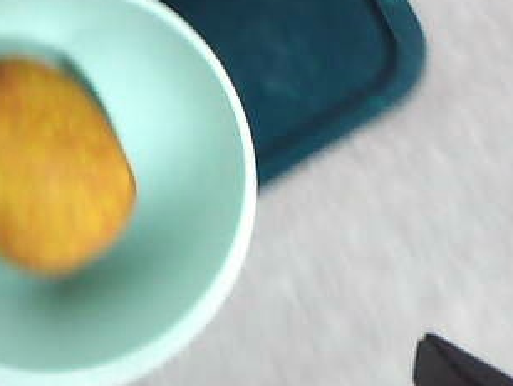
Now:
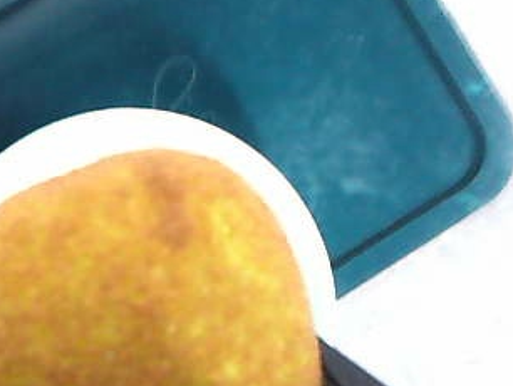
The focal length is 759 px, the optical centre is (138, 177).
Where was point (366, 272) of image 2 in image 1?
[283, 168]
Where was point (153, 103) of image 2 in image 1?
out of view
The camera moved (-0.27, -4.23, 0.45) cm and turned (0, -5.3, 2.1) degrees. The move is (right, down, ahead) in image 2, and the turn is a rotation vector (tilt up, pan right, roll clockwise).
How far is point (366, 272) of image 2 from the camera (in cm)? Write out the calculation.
In image 1: (283, 168)
Lens distortion: small
With the camera's turn undone = (283, 168) rotated by (0, 5.3, -2.1) degrees = (357, 161)
Parallax in y = 161 - 272 = -111 px
Pixels from centre = 161 - 177 = -16 px
Depth = (focal length · move down - pixels from centre · move ahead) / parallax = (759 · (-4.23) - (-16) · 0.45) / (-111) = (-3210.57 - (-7.2)) / (-111) = -3203.37 / (-111) = 28.9 cm
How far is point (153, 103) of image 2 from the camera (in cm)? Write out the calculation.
In image 1: out of view, so can't triangulate
Depth ≈ 28.6 cm
